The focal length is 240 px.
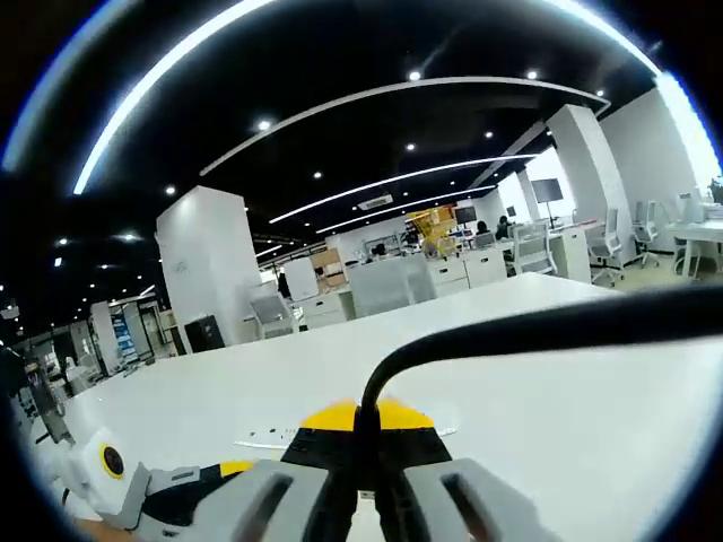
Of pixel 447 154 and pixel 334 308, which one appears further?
pixel 447 154

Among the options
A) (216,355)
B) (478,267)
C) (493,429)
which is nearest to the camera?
(493,429)

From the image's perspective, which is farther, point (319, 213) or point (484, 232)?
point (319, 213)

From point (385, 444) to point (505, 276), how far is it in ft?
7.458

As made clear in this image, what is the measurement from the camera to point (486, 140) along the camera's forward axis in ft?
12.197

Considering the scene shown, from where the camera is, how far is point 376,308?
130.9 centimetres

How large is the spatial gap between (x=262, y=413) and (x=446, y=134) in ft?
15.031

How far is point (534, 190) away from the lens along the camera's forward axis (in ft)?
8.706

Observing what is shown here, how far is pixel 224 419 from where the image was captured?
0.322m

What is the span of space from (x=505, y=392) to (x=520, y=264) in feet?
7.055

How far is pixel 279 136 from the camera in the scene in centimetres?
258.6

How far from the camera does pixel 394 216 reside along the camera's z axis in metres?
5.103

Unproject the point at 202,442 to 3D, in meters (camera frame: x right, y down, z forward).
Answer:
(-0.257, 0.247, 0.252)

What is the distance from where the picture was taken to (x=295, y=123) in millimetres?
2432

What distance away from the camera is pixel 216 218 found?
2495mm

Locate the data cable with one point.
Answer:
[542,326]

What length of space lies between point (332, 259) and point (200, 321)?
175.6 cm

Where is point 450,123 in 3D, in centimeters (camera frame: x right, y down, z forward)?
(140.2, -268.9, 307.3)
